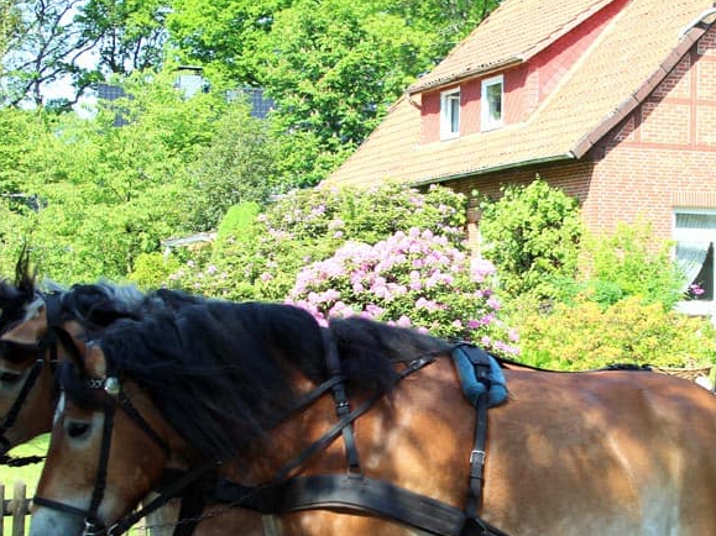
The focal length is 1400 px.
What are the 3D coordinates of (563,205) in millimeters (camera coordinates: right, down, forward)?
(3493, -1067, 23656)

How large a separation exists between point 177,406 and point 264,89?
43.7 m

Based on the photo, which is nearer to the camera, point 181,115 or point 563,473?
point 563,473

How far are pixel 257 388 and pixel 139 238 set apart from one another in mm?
27763

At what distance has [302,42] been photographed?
43.5 metres

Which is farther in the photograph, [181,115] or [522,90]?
[181,115]

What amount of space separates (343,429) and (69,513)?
902 mm

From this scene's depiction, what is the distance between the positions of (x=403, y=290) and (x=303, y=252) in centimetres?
222

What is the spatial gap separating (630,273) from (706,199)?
373cm

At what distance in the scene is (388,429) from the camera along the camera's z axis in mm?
4730

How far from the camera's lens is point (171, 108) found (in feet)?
119

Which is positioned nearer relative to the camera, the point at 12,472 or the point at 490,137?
the point at 12,472

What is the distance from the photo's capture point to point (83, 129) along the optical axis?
3317 cm

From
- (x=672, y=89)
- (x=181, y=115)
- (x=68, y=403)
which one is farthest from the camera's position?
(x=181, y=115)

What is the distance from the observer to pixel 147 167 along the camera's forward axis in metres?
33.6

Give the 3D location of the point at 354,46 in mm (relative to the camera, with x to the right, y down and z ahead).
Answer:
(-97, -6851, 43503)

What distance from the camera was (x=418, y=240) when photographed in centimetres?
1283

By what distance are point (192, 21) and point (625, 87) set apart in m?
33.1

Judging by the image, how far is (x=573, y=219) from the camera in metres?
23.4

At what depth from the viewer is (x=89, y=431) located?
180 inches

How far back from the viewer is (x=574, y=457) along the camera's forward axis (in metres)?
4.93

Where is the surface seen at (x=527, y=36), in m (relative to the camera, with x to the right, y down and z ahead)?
(3.43, -4.70, 28.22)

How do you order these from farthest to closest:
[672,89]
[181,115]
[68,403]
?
[181,115], [672,89], [68,403]
